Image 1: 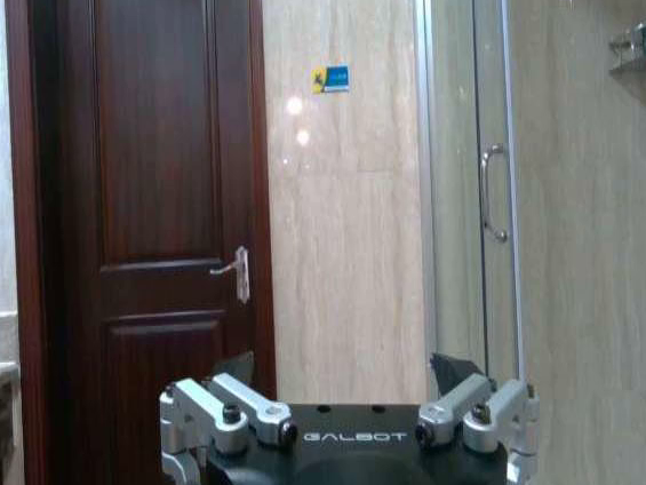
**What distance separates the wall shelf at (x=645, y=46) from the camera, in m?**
1.19 metres

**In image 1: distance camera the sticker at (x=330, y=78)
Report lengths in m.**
1.23 metres

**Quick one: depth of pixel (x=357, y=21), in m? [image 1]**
1.24 metres

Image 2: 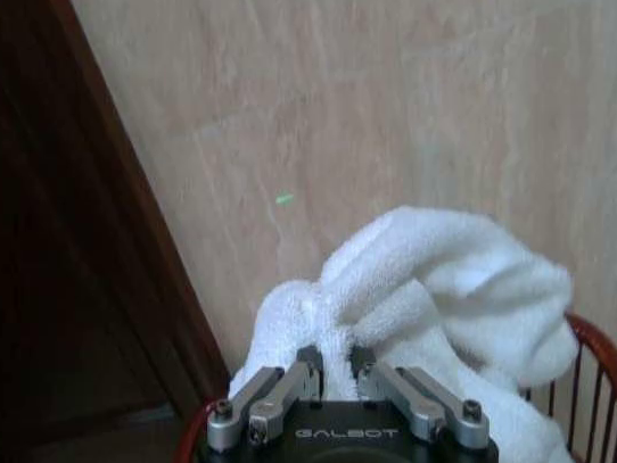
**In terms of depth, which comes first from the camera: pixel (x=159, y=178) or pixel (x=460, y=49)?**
pixel (x=460, y=49)

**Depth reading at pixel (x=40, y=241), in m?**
0.45 metres

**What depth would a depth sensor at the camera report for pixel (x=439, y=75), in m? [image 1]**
1.22 metres

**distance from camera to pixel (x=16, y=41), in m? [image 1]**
1.18 metres

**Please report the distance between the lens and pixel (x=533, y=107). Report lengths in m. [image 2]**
0.30 metres

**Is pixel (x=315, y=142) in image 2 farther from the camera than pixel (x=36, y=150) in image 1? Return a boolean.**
false

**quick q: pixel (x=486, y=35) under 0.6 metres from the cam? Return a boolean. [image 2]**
true

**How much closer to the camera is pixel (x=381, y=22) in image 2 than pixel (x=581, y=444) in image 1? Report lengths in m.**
0.94 metres

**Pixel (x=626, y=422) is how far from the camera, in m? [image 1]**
1.23 metres

